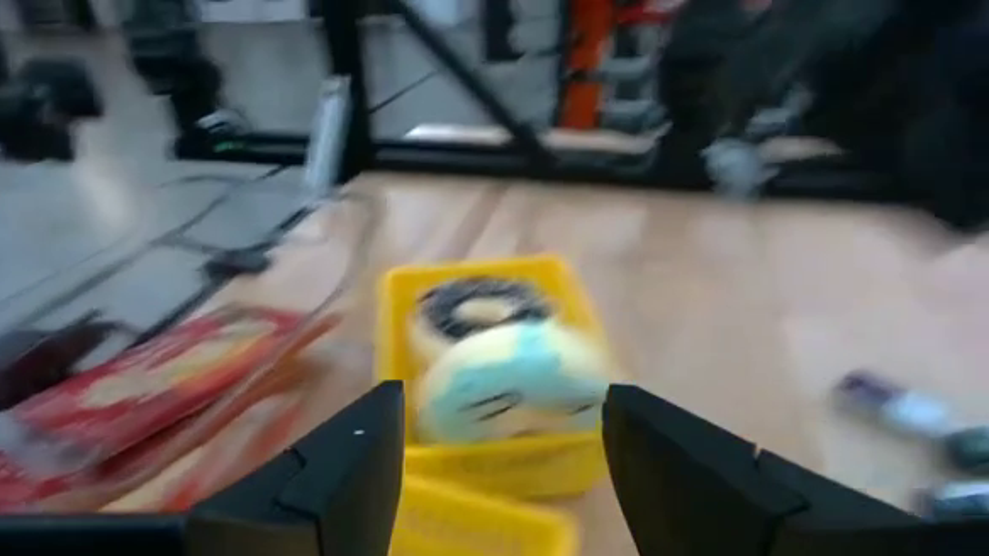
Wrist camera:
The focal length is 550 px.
Robot, how far up or down in your own frame do you need to shift to line up with the yellow basket at x=482, y=550? Round it.
Down: 4 inches.
tcp to the donut at x=474, y=304 along the approach axis, how far
Round it.
7 inches.
How deep is the yellow basket at x=482, y=550 relative to the fingertips, in the gripper's pointing direction? Round it.
3 inches.
